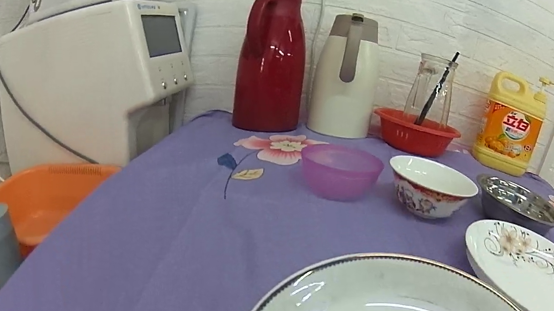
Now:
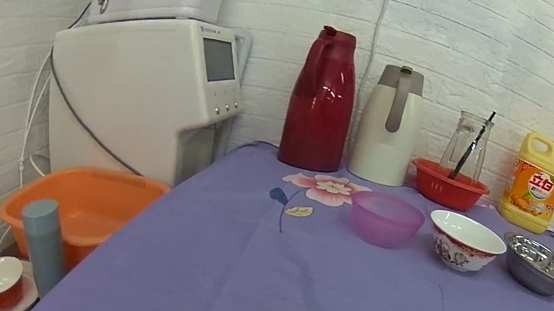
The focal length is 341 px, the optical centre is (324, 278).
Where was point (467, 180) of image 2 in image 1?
[434, 125]
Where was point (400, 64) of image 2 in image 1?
[351, 13]
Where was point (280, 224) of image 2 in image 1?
[225, 191]
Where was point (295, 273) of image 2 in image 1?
[237, 240]
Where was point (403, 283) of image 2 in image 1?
[361, 237]
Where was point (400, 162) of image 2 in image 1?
[361, 113]
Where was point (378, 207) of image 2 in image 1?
[334, 160]
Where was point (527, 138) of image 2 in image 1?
[497, 77]
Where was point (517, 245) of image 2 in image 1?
[493, 188]
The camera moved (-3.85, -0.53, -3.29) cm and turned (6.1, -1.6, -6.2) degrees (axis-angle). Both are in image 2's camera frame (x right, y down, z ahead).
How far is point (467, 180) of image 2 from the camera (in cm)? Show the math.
Same point in image 1: (434, 125)
Lens distortion: too large to triangulate
Depth ≈ 66.4 cm
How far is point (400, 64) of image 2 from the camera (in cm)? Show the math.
Same point in image 1: (351, 13)
Lens distortion: too large to triangulate
Depth ≈ 67.4 cm
